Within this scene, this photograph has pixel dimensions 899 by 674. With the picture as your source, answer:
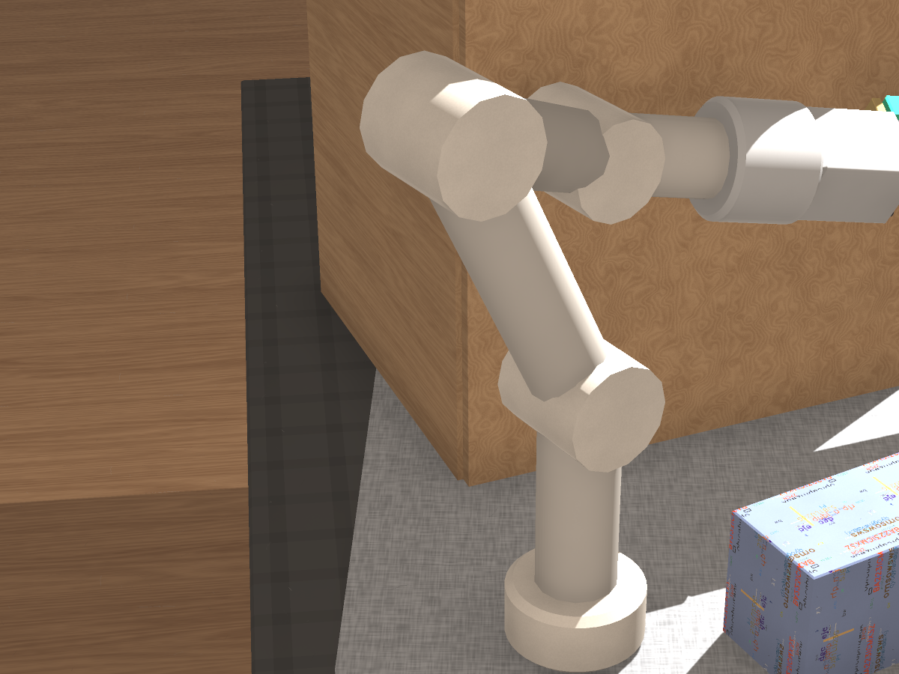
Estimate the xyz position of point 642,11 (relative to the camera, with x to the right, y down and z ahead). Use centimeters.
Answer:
(9.9, -16.8, 98.8)

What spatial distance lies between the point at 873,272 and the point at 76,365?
1737 millimetres

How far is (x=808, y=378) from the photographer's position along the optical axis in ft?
3.772

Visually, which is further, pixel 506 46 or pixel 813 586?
pixel 506 46

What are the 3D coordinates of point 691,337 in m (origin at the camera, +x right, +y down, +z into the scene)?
(0.139, 0.000, 1.101)

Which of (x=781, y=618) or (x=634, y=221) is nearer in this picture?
(x=781, y=618)

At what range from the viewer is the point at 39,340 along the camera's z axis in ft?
9.016

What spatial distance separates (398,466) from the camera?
1.109 m

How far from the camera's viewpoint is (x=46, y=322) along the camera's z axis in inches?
109.99

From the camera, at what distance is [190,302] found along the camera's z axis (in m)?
2.843

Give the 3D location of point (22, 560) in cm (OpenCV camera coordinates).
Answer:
(-51.0, 26.7, 228.7)

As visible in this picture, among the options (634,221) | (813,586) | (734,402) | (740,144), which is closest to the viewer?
(813,586)

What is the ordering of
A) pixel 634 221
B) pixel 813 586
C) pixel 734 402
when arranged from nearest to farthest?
pixel 813 586 < pixel 634 221 < pixel 734 402

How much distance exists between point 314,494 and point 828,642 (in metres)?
0.315

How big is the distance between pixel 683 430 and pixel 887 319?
143 millimetres

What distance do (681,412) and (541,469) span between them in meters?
0.230

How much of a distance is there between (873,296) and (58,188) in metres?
2.254

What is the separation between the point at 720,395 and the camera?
1.129 m

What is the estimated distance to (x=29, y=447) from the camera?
98.52 inches

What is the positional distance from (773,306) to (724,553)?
0.162 meters

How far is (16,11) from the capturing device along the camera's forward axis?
3.936 metres

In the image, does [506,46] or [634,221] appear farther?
[634,221]

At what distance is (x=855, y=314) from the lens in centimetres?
114.0
